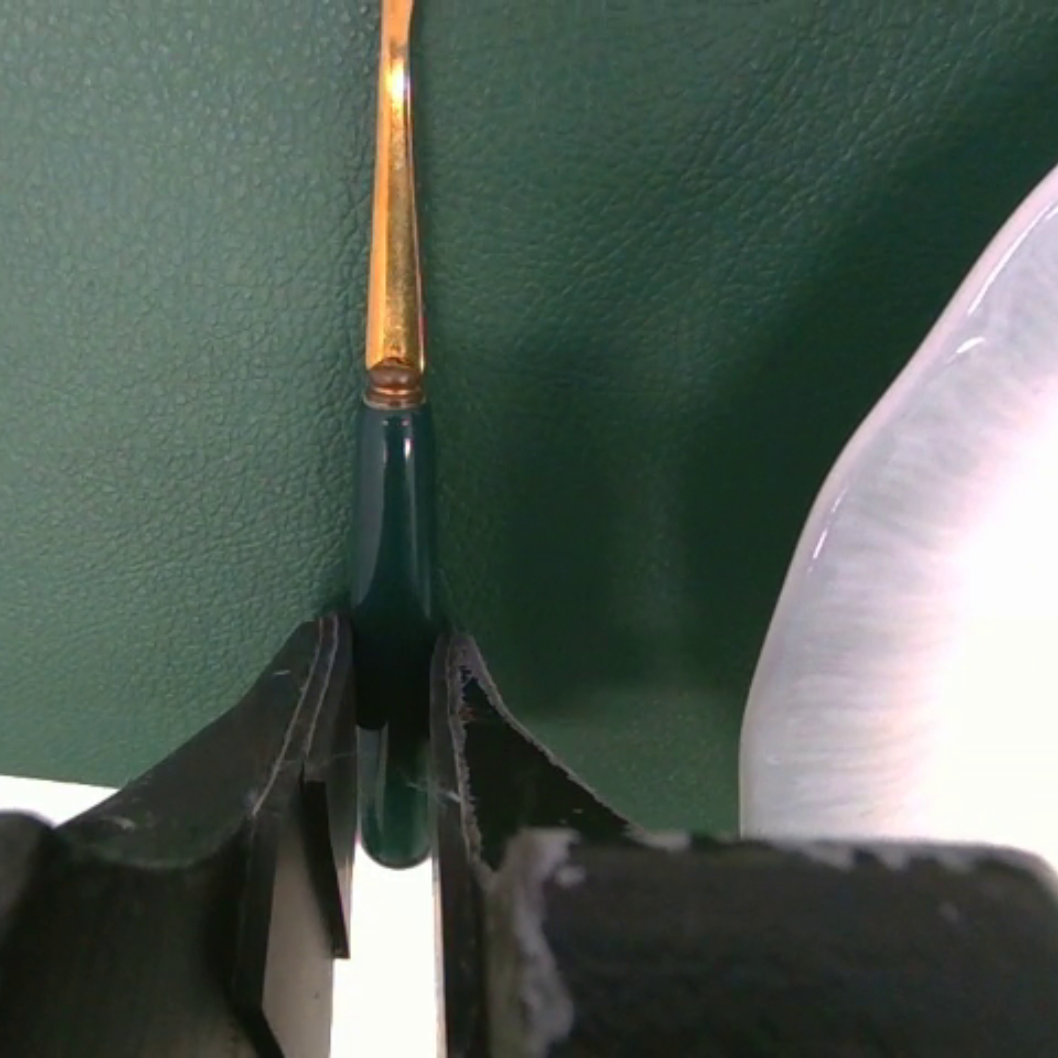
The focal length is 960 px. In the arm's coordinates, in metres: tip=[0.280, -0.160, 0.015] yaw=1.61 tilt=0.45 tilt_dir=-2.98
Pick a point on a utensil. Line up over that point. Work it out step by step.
Utensil: at (395, 265)
Spot straight below the gripper: (400, 630)
Offset right in the picture ≈ 0.001 m
Offset up in the picture ≈ 0.058 m
Picture right, in the arm's axes = (cos(yaw), sin(yaw)) = (cos(1.61), sin(1.61)) = (-0.039, 0.999)
Picture up, in the arm's axes = (-sin(yaw), cos(yaw)) = (-0.999, -0.039)
Move = offset right × picture right + offset up × picture up = 0.001 × (-0.039, 0.999) + 0.058 × (-0.999, -0.039) = (-0.058, -0.001) m
New position = tip + move = (0.280, -0.160) + (-0.058, -0.001) = (0.222, -0.161) m
Length of the move = √((-0.058)² + (-0.001)²) = 0.058 m
Lined up before the move (within 0.02 m)? 0.058 ≥ 0.02, so no
